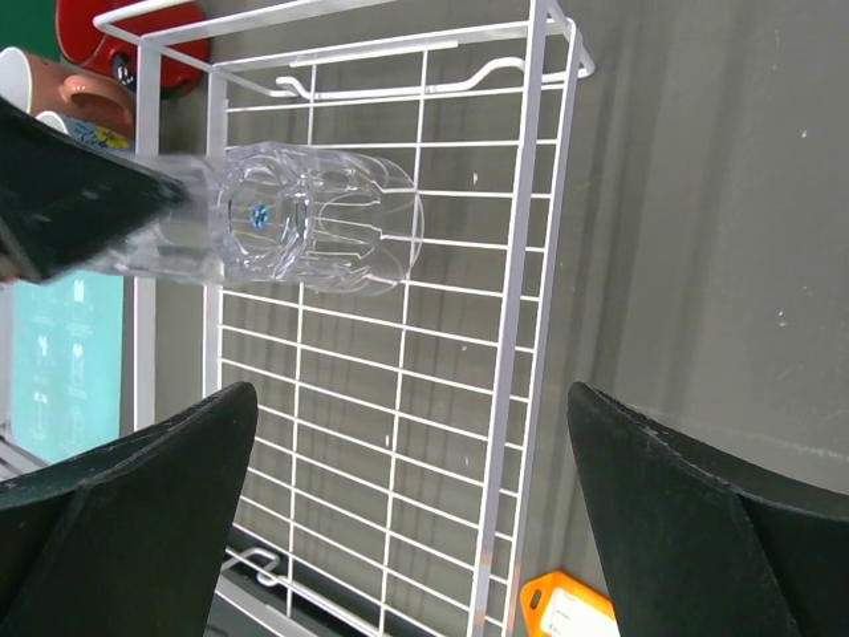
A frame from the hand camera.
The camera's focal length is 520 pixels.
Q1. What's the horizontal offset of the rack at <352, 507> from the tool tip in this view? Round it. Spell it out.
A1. left five centimetres

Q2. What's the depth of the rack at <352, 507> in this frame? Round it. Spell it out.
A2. thirty-eight centimetres

